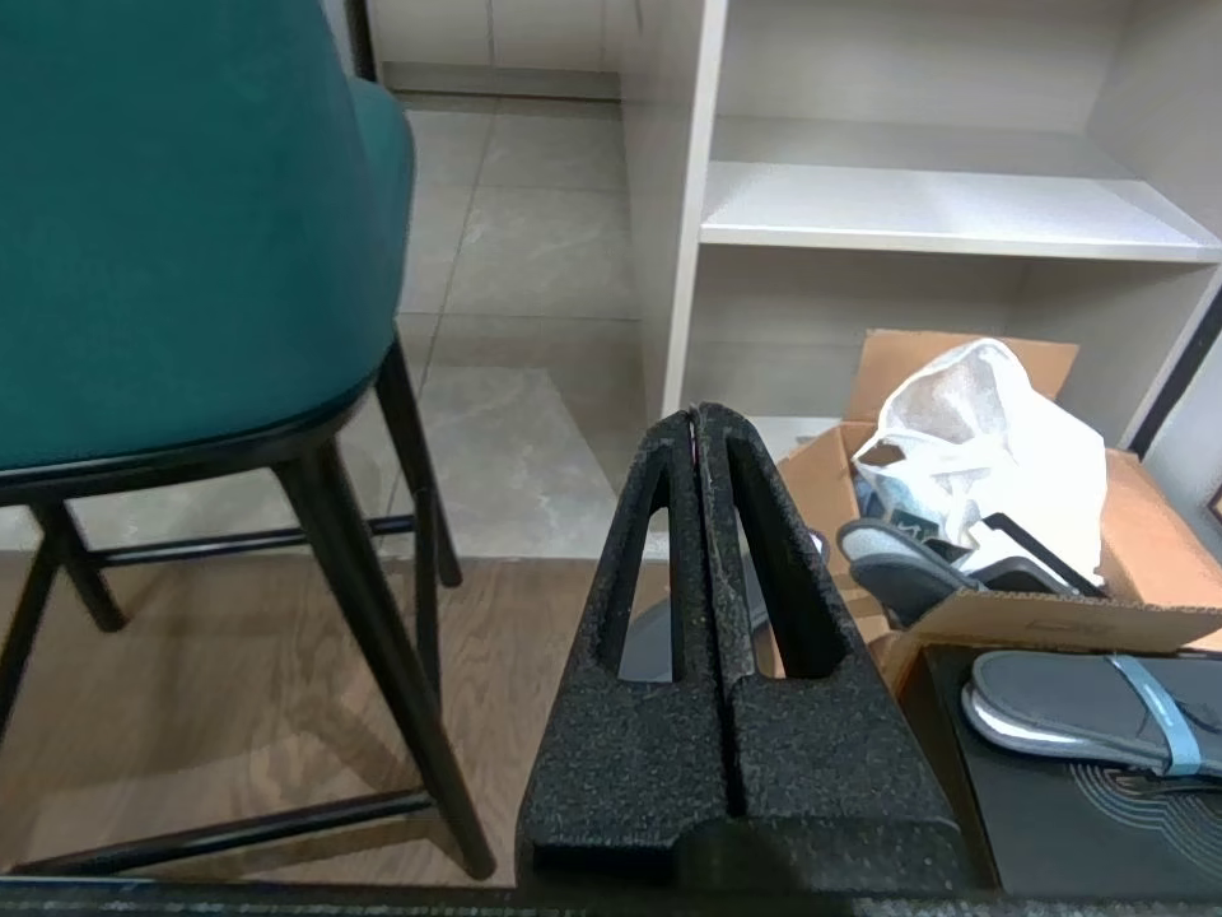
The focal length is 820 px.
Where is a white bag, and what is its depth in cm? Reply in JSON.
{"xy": [1002, 454], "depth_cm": 84.9}
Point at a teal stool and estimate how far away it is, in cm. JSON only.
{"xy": [113, 167], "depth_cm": 28.4}
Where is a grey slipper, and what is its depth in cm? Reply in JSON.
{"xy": [1171, 717], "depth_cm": 62.6}
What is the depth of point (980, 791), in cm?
60.9
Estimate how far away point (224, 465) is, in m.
0.42
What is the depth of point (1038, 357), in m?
0.90
